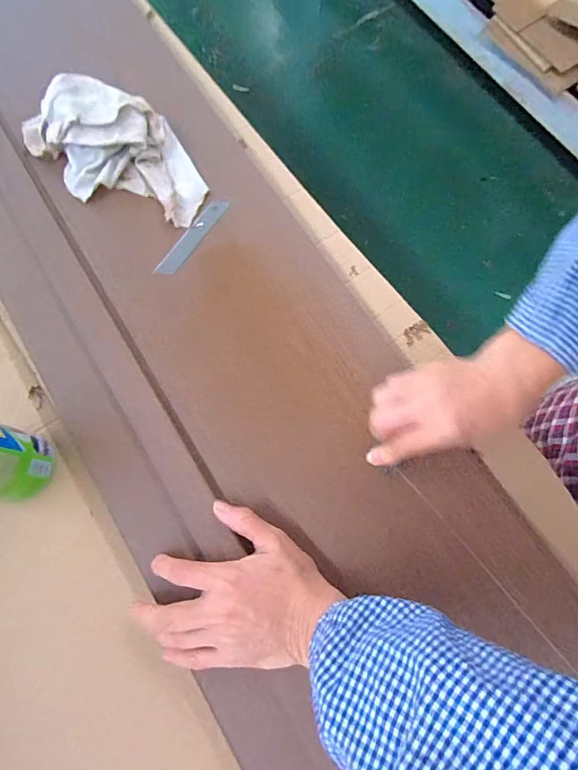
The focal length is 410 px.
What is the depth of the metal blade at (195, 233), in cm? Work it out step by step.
Edge pixels: (223, 201), (162, 274)
Physical size: about 9.5 cm
Size in pixels = sqrt((223 - 162)^2 + (274 - 201)^2) = 95 px
Depth = focal length * physical size / size in pixels = 410 * 9.5 / 95 = 41.0 cm
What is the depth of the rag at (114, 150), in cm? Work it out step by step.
Edge pixels: (23, 121), (199, 209)
Physical size: about 19.7 cm
Size in pixels = sqrt((199 - 23)^2 + (209 - 121)^2) = 197 px
Depth = focal length * physical size / size in pixels = 410 * 19.7 / 197 = 41.0 cm
